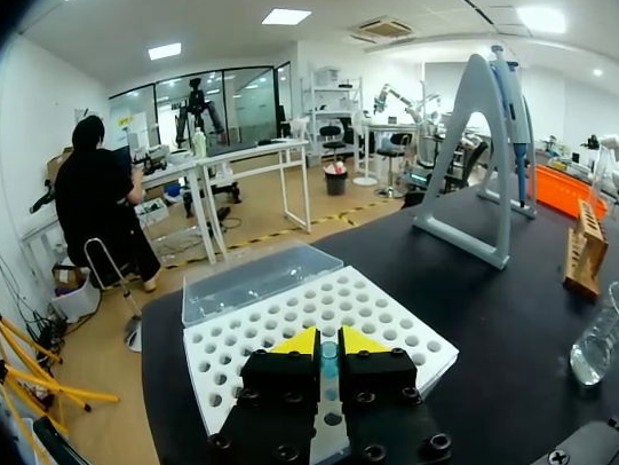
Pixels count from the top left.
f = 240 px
[INFO] depth at the surface at (x=228, y=219): 2.44 m.
[INFO] the surface at (x=185, y=60) range from camera: 3.68 m.
[INFO] more distant: the surface at (x=366, y=48) or the surface at (x=267, y=125): The surface at (x=267, y=125).
[INFO] proximity winner the surface at (x=168, y=184) vs the surface at (x=454, y=87): The surface at (x=168, y=184).
[INFO] the surface at (x=355, y=103) depth from viewpoint: 4.55 m.
[INFO] the surface at (x=355, y=103) / the surface at (x=185, y=60) distance: 3.82 m.
[INFO] distance the surface at (x=168, y=184) to the surface at (x=228, y=219): 1.65 m.
